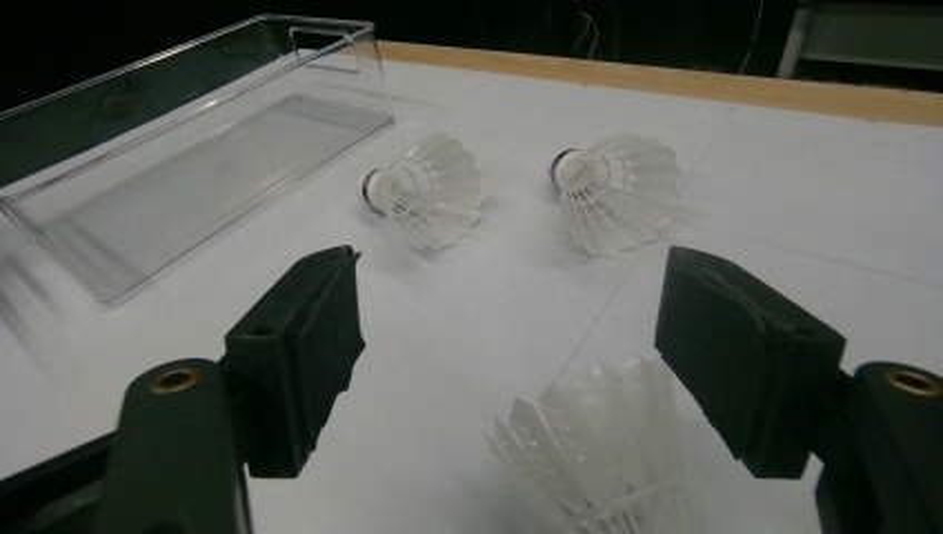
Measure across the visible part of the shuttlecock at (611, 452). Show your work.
True span ≈ 4.7 cm
Edge pixels: (509, 465), (676, 444)
Span in pixels = √((676 − 509)² + (465 − 444)²) = 168 px
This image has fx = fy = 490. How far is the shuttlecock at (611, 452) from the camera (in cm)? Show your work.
Distance from the camera = focal length × true span ÷ span in pixels = 490 × 4.7 ÷ 168 = 13.7 cm
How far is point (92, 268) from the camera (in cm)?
30.9
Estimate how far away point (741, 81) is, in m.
0.428
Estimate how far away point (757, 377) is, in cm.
7.0
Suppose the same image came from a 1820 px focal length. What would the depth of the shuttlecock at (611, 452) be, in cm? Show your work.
Distance from the camera = focal length × true span ÷ span in pixels = 1820 × 4.7 ÷ 168 = 50.9 cm
